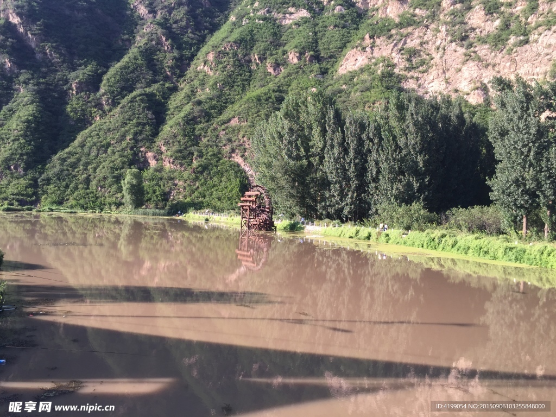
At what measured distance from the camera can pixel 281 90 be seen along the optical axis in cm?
7750

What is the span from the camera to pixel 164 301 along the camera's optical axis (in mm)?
10727

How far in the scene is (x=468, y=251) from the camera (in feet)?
71.1

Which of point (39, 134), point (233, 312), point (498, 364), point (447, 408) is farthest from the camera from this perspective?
point (39, 134)

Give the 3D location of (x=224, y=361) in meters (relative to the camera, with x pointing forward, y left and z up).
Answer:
(7.25, 1.00, -2.86)

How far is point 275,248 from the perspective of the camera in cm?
2370

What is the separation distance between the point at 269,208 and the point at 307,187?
4.55 m

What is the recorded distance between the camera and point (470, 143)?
1462 inches

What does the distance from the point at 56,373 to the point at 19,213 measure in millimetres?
55210

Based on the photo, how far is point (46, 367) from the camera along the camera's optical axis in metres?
6.62

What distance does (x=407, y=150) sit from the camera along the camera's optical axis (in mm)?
31625

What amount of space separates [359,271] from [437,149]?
2147cm

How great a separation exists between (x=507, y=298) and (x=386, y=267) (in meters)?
5.65

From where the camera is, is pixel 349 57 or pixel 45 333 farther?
pixel 349 57

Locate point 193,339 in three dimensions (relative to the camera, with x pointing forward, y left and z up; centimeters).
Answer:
(820, 179, -276)

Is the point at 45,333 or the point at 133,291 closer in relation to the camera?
the point at 45,333

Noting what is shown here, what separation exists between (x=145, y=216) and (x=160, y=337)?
53.6 meters

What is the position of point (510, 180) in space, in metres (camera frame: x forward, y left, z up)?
(23.00, -13.77, 1.65)

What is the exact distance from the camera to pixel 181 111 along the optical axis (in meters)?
78.0

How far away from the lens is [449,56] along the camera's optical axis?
68.6 m

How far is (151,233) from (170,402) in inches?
1039

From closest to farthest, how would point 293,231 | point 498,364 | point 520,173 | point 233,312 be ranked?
point 498,364 → point 233,312 → point 520,173 → point 293,231
